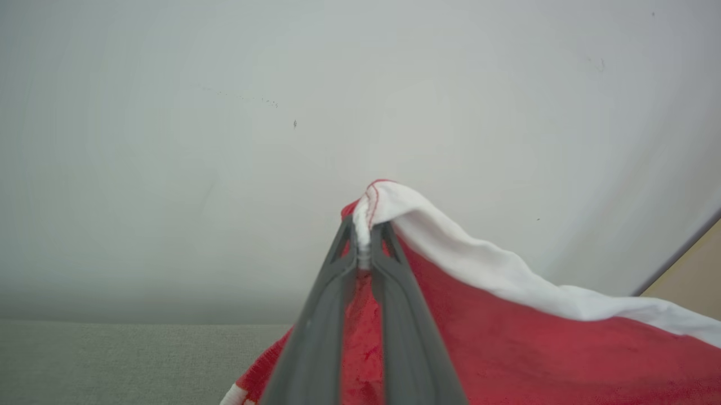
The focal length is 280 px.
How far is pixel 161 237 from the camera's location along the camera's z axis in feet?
1.249

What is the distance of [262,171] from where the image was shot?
0.370 metres

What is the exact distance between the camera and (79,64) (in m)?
0.264

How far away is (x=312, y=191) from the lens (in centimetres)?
40.5

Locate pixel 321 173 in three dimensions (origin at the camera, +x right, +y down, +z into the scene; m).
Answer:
(-0.051, -0.028, 0.394)

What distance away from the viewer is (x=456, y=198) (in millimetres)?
485

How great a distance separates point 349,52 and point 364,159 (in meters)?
0.142

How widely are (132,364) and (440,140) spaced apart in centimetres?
46.4

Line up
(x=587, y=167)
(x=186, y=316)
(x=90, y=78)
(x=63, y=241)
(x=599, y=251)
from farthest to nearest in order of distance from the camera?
(x=599, y=251)
(x=587, y=167)
(x=186, y=316)
(x=63, y=241)
(x=90, y=78)

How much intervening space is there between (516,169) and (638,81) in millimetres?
273

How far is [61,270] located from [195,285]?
0.584ft

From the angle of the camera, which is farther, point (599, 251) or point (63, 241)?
point (599, 251)

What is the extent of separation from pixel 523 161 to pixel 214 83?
1.623ft

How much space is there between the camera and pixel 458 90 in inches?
15.10

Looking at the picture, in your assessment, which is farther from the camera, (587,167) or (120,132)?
(587,167)

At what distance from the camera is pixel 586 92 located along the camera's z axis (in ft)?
1.456

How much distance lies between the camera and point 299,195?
40.3cm

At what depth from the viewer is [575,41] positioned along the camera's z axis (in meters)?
0.391

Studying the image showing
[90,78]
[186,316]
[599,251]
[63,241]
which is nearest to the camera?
[90,78]

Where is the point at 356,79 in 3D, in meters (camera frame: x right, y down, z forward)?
(-0.001, -0.142, 0.341)

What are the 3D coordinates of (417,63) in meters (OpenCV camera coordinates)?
(0.077, -0.167, 0.349)

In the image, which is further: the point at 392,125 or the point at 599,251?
the point at 599,251

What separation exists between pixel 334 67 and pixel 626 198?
2.516ft
